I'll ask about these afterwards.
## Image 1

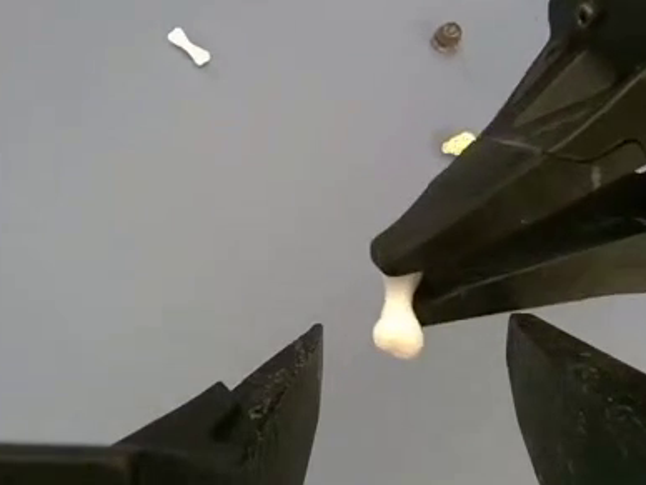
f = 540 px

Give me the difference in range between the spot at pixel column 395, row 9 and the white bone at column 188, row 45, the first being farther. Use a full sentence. Compared with the white bone at column 188, row 45, the spot at pixel column 395, row 9 is farther from the lens by 8 centimeters.
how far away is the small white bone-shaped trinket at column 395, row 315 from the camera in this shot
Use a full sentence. From the lens, the small white bone-shaped trinket at column 395, row 315 is about 10 centimeters away.
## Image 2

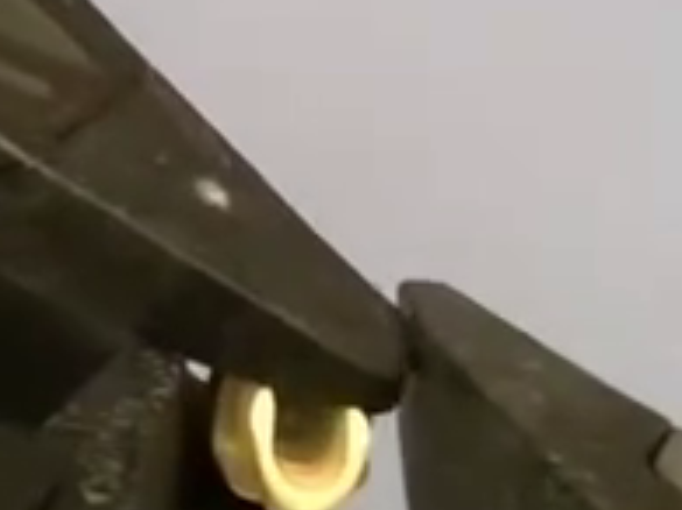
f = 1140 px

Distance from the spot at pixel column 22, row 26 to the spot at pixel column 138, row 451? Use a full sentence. In the real scene, the spot at pixel column 138, row 451 and the spot at pixel column 22, row 26 are separated by 5 centimeters, point to point.
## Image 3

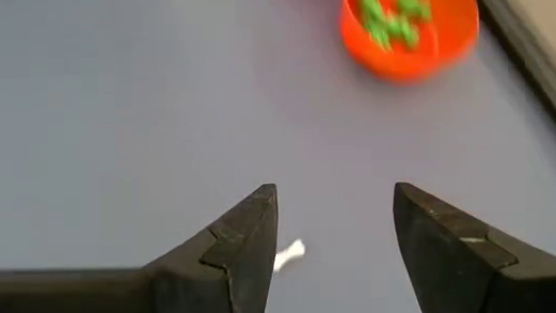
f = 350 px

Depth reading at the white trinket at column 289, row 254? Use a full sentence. From where the picture was taken, the white trinket at column 289, row 254 is about 24 centimeters away.
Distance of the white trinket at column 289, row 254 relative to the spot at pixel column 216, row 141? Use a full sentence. As the crow flies, the spot at pixel column 216, row 141 to the white trinket at column 289, row 254 is 10 centimeters.
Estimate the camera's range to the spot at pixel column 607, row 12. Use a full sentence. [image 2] The estimated depth of the spot at pixel column 607, row 12 from the camera is 38 centimeters.
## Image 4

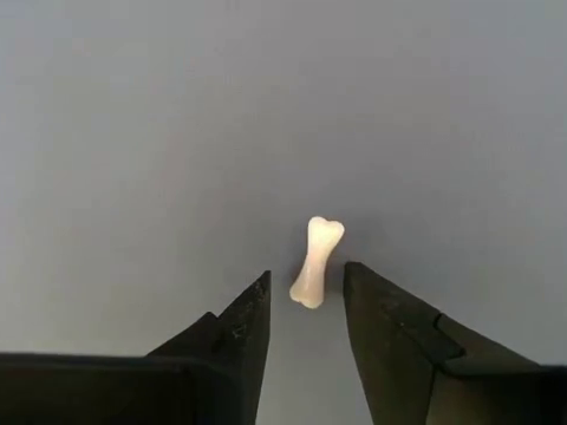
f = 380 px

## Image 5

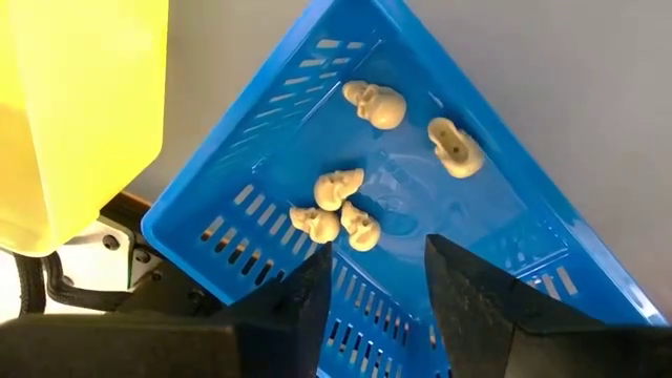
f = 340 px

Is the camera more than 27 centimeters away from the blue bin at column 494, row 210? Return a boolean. False
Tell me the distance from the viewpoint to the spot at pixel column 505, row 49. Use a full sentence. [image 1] Measured from the camera, the spot at pixel column 505, row 49 is 41 centimeters away.
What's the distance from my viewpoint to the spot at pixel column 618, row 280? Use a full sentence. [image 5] The spot at pixel column 618, row 280 has a depth from the camera of 9 centimeters.
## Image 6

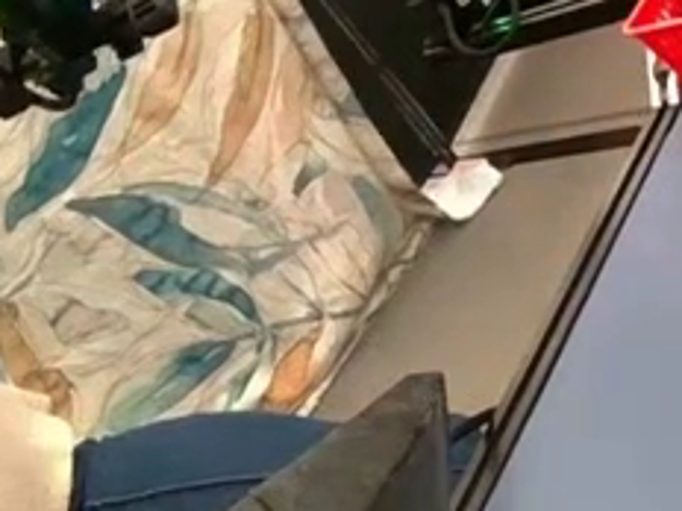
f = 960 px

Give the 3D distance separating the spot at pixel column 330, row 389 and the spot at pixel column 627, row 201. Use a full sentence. Taking depth into account, the spot at pixel column 330, row 389 and the spot at pixel column 627, row 201 are 162 centimeters apart.
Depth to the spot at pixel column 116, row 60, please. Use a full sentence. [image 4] The spot at pixel column 116, row 60 appears at a camera distance of 10 centimeters.
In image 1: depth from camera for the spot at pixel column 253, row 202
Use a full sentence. The spot at pixel column 253, row 202 lies at roughly 29 centimeters from the camera.
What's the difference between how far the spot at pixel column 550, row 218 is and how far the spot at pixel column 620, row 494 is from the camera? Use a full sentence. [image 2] Measured from the camera, the spot at pixel column 550, row 218 sits behind the spot at pixel column 620, row 494 by 27 centimeters.
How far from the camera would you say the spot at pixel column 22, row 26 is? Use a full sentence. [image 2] Looking through the camera, the spot at pixel column 22, row 26 is about 10 centimeters away.
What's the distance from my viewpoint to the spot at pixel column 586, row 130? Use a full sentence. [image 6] The camera is separated from the spot at pixel column 586, row 130 by 208 centimeters.
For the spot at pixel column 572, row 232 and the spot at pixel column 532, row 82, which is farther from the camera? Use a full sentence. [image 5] Seen from the camera, of the spot at pixel column 572, row 232 and the spot at pixel column 532, row 82 the further one is the spot at pixel column 532, row 82.
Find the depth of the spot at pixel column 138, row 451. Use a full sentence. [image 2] The photo places the spot at pixel column 138, row 451 at a depth of 7 centimeters.
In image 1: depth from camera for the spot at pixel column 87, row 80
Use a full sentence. The camera is separated from the spot at pixel column 87, row 80 by 28 centimeters.
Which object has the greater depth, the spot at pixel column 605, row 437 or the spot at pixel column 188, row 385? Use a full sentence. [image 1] As for the spot at pixel column 605, row 437 and the spot at pixel column 188, row 385, the farther away is the spot at pixel column 188, row 385.
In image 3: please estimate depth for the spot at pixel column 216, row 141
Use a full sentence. Seen from the camera, the spot at pixel column 216, row 141 lies at a depth of 26 centimeters.
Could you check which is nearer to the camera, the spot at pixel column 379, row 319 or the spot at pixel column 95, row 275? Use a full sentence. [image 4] Measured from the camera, the closer of the spot at pixel column 379, row 319 and the spot at pixel column 95, row 275 is the spot at pixel column 379, row 319.
